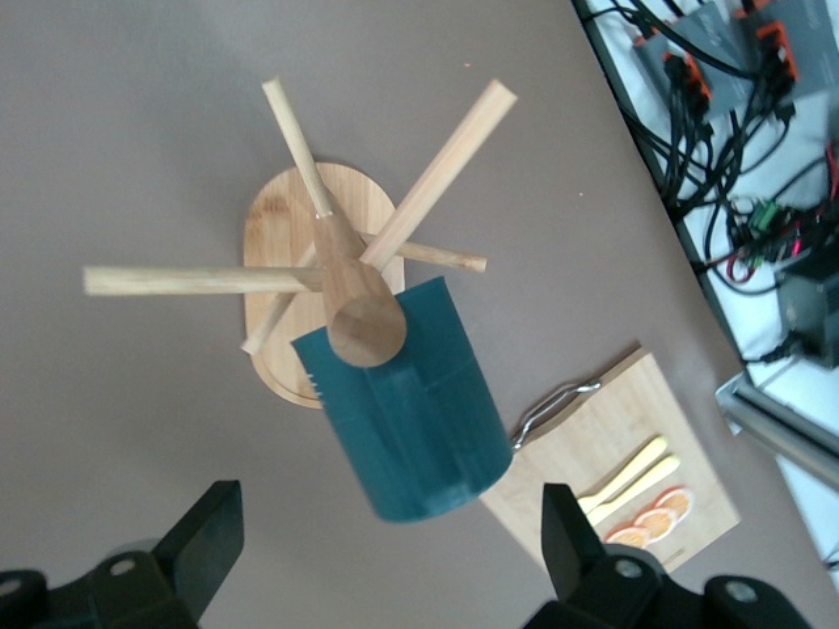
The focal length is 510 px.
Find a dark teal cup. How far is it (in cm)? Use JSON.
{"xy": [414, 419], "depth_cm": 20.0}
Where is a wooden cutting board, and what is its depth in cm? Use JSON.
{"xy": [584, 444], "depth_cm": 55.7}
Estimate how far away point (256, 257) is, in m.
0.413
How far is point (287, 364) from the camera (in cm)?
45.2
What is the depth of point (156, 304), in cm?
41.8
